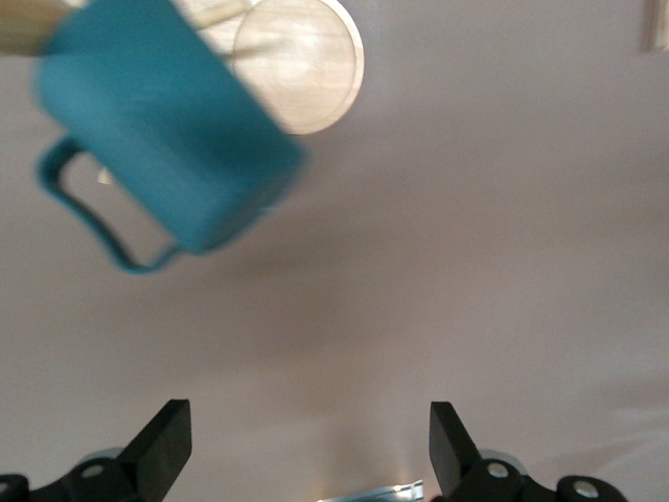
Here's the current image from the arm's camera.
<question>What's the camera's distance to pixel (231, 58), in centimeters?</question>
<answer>38.8 centimeters</answer>
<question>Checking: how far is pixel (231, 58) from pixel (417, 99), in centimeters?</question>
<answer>19.5 centimeters</answer>
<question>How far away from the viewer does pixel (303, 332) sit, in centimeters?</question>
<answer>52.7 centimeters</answer>
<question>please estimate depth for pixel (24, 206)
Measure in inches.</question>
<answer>16.5 inches</answer>
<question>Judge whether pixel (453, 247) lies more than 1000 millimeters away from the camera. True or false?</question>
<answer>False</answer>
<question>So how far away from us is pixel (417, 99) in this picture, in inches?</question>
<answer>17.0 inches</answer>
